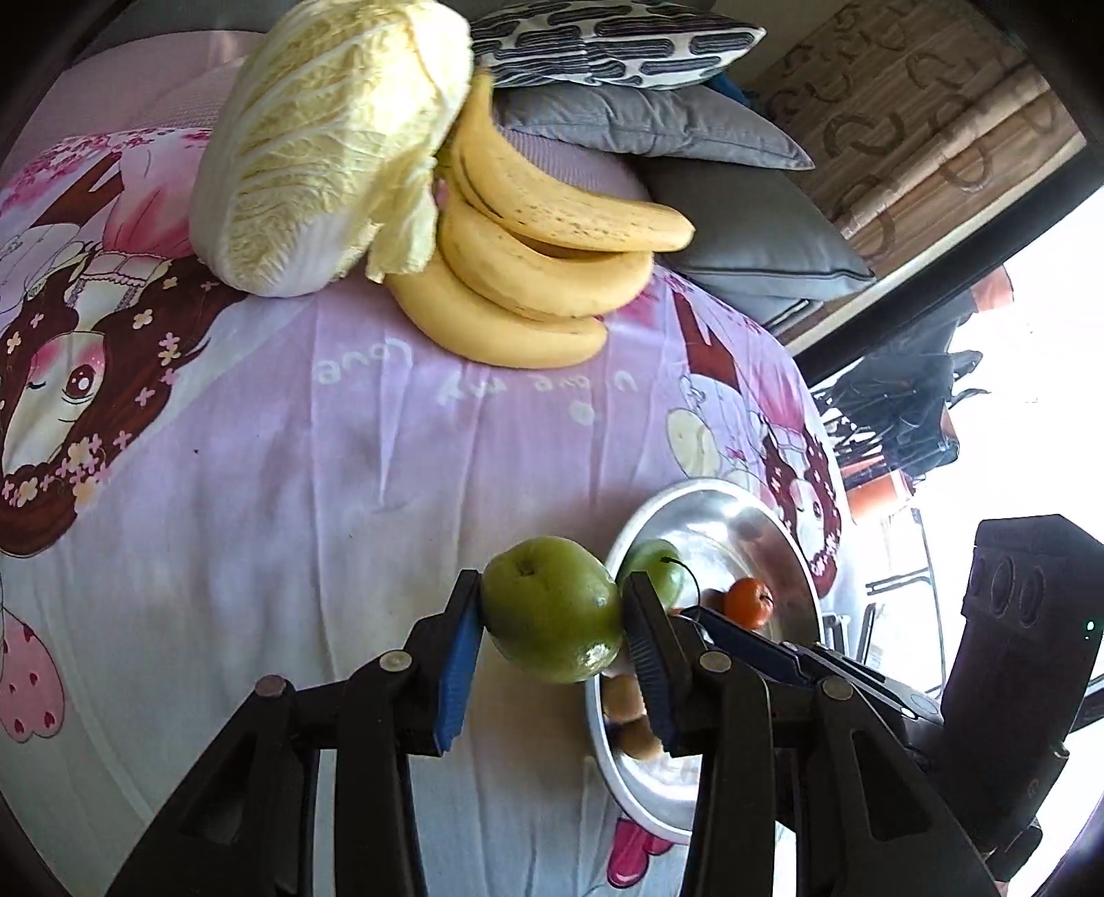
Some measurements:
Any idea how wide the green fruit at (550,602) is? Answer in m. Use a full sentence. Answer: The span of the green fruit at (550,602) from edge to edge is 0.035m.
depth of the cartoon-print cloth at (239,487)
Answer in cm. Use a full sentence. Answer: Seen from the camera, the cartoon-print cloth at (239,487) lies at a depth of 14.8cm.
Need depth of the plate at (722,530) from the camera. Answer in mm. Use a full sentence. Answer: The distance from the camera to the plate at (722,530) is 287mm.
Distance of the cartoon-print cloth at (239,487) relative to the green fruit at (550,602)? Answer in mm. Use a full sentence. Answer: Measured point to point, the green fruit at (550,602) and the cartoon-print cloth at (239,487) are 146mm apart.
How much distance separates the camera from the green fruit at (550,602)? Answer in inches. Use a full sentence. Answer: From where the picture was taken, the green fruit at (550,602) is about 3.9in away.
